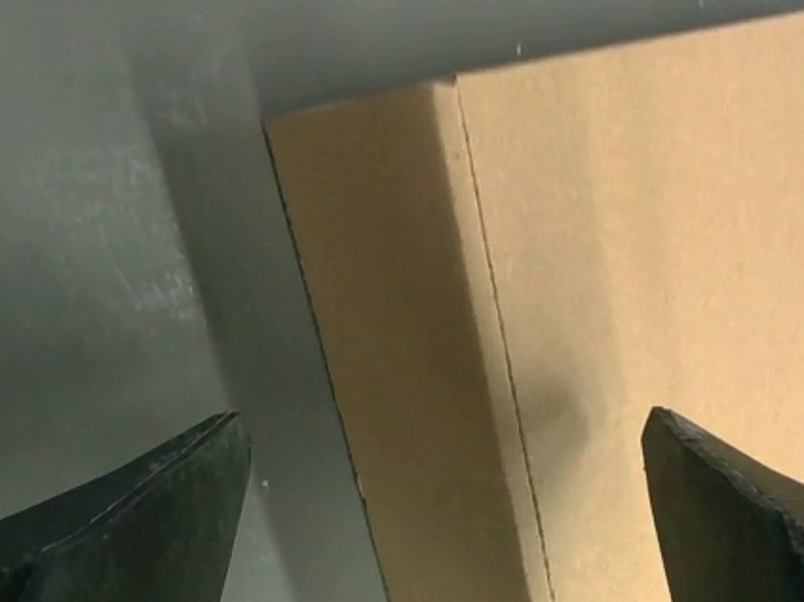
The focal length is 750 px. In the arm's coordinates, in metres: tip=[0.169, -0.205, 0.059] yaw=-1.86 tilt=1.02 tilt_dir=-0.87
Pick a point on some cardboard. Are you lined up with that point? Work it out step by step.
Cardboard: pixel (552, 247)
Going straight down, the gripper lands at: (442, 429)
Offset right in the image ≈ 0.015 m
Offset up in the image ≈ 0.036 m
Image right, in the arm's axes = (cos(yaw), sin(yaw)) = (cos(-1.86), sin(-1.86)) = (-0.285, -0.958)
Image up, in the arm's axes = (-sin(yaw), cos(yaw)) = (0.958, -0.285)
Move = offset right * image right + offset up * image up = 0.015 * (-0.285, -0.958) + 0.036 * (0.958, -0.285) = (0.030, -0.025) m
Goal = tip + move = (0.169, -0.205) + (0.030, -0.025) = (0.199, -0.230) m
Length of the move = sqrt(0.030^2 + (-0.025)^2) = 0.039 m
Lined up (within 0.02 m)? 0.039 >= 0.02, so no
